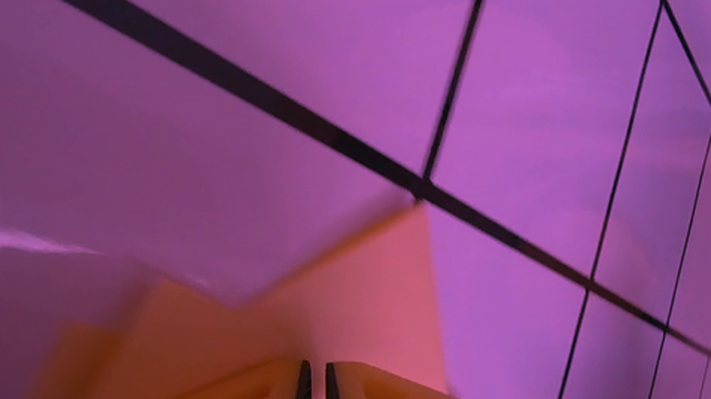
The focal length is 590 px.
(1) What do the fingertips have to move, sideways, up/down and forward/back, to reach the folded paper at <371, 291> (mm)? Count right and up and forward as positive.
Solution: (+10, +5, +18)
